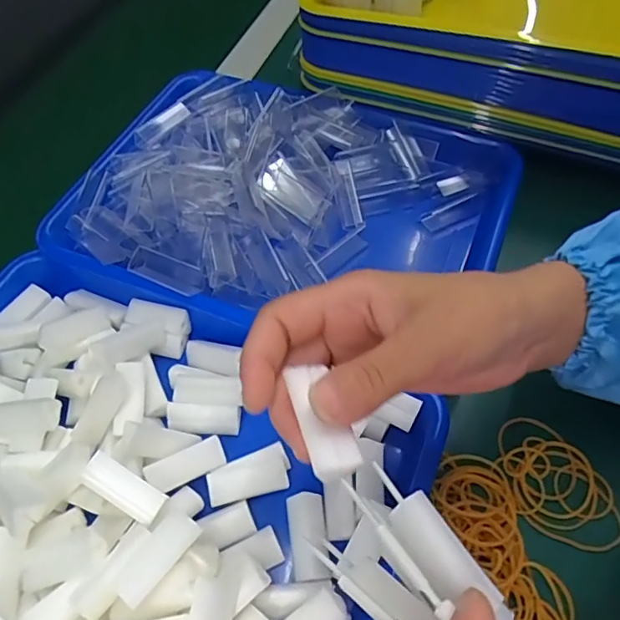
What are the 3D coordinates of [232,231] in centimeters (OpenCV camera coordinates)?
(-5.8, -5.9, 40.6)

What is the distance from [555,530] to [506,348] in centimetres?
15.5

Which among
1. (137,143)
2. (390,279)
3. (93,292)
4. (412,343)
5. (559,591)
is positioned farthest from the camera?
(137,143)

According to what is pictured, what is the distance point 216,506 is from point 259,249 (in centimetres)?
19.1

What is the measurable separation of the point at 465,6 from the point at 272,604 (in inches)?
20.03

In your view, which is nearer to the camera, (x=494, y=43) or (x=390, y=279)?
(x=390, y=279)

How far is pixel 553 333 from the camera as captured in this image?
0.790 ft

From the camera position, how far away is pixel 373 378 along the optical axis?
20.2 centimetres

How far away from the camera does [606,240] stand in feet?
0.87

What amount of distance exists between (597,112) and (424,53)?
140 mm

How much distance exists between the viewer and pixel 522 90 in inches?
16.49

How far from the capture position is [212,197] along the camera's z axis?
0.42m

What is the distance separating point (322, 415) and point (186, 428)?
0.17 meters

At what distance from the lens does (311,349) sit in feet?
0.79

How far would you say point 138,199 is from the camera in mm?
434

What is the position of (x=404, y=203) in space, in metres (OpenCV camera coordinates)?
(0.079, -0.089, 0.447)

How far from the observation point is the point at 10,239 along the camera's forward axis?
5.999 feet

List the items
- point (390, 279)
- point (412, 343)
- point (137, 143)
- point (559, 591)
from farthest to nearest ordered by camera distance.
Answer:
1. point (137, 143)
2. point (559, 591)
3. point (390, 279)
4. point (412, 343)

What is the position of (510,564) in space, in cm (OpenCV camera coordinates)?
(11.0, 13.9, 29.4)

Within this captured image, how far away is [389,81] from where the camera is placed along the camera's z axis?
457mm

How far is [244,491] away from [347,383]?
0.14 meters

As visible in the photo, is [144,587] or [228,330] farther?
[228,330]

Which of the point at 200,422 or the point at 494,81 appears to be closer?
the point at 200,422
